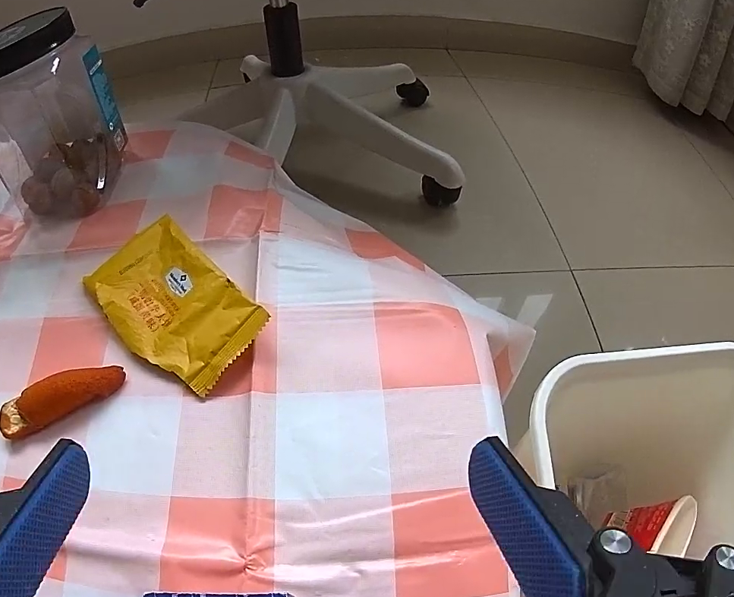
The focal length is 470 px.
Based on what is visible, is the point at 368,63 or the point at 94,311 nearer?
the point at 94,311

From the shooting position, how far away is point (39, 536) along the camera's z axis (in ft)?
0.23

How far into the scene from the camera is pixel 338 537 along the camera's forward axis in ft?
0.65

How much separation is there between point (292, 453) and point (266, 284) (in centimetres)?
10.4

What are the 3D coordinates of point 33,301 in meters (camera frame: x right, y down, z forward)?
(-0.232, 0.001, 0.267)

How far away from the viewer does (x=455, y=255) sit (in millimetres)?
658

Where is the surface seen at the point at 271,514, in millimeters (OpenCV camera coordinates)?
(-42, 102, 202)

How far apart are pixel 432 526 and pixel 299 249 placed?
185 mm

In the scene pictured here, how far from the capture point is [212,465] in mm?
215

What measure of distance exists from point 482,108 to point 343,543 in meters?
0.91

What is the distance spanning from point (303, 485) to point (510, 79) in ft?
3.54

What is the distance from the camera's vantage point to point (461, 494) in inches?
8.40

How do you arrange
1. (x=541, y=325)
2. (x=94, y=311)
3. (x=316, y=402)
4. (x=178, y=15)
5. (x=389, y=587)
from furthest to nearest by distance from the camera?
(x=178, y=15) → (x=541, y=325) → (x=94, y=311) → (x=316, y=402) → (x=389, y=587)

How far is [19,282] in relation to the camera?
0.28 metres

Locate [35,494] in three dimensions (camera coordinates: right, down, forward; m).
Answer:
(-0.066, 0.041, 0.072)

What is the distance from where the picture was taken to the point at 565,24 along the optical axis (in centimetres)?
105.5

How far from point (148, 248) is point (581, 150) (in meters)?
0.86

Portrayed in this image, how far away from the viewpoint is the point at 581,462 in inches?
13.77

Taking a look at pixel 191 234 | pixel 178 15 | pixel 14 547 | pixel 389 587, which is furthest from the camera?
pixel 178 15

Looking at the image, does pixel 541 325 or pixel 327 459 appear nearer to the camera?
pixel 327 459

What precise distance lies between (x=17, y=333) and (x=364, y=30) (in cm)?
108.5

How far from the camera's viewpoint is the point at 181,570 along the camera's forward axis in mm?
179

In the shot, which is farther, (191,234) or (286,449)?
(191,234)
